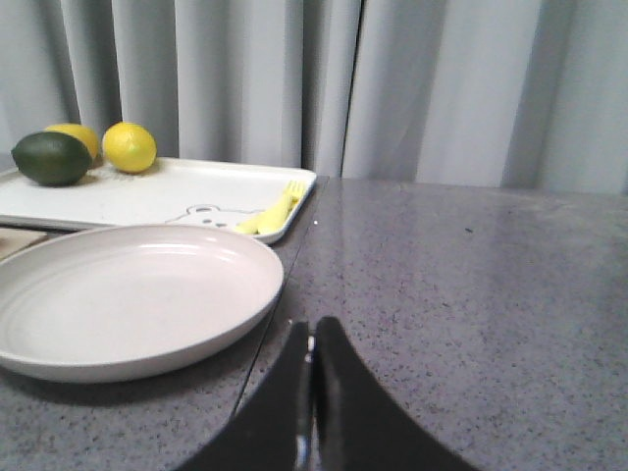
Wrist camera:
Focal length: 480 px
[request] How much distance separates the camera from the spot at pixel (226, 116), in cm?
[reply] 73.5cm.
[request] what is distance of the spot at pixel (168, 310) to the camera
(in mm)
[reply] Somewhere near 330mm.
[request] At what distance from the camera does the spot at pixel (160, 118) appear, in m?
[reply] 0.765m from the camera.
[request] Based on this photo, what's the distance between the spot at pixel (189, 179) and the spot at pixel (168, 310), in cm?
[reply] I'd say 35.1cm.
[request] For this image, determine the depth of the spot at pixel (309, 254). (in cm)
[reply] It's 43.5cm away.
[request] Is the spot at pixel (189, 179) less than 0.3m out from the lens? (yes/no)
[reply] No.
